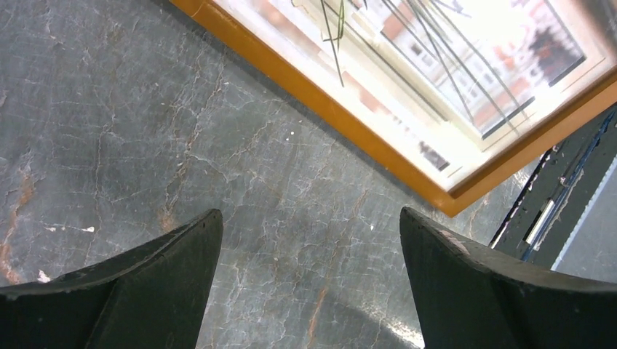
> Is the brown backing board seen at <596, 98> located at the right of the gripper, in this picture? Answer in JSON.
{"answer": true}
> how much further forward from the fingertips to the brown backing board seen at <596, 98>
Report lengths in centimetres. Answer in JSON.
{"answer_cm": 14.2}
